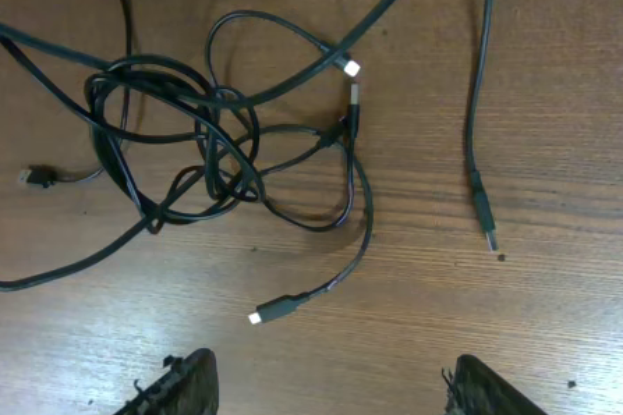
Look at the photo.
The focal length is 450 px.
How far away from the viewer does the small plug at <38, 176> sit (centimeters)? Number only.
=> 36.4
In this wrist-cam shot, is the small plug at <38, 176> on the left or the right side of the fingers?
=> left
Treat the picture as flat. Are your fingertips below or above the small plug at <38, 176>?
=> below
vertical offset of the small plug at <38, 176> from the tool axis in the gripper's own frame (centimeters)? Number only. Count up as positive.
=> -5.6
